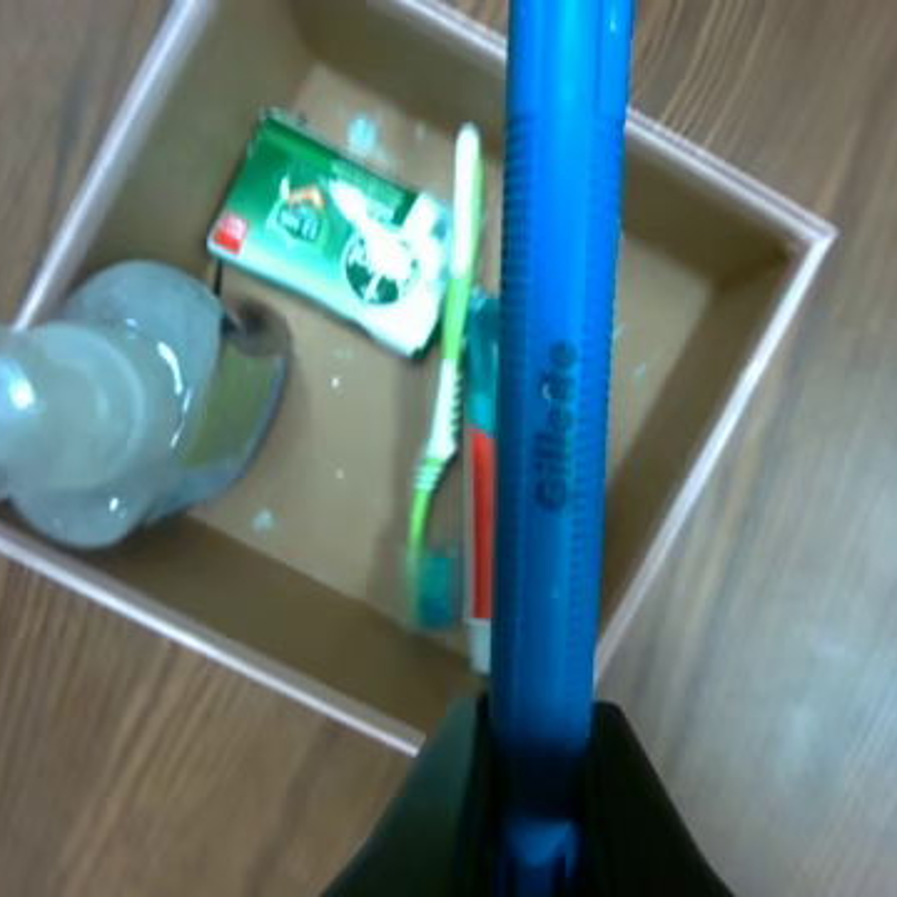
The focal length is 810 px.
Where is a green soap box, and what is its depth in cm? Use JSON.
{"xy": [335, 232], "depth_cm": 29.0}
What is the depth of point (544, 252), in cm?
7.1
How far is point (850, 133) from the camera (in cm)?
32.8
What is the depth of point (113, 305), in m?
0.216
